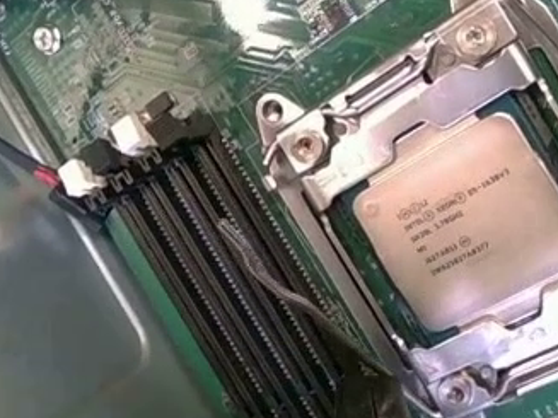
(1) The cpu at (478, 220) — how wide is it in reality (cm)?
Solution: 4.3 centimeters
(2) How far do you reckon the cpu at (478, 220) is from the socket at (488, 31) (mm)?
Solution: 41 millimeters
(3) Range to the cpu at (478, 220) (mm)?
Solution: 150 millimeters
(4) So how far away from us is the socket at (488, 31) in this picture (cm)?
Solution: 14.1 centimeters
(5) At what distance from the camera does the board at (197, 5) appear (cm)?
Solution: 17.0 centimeters
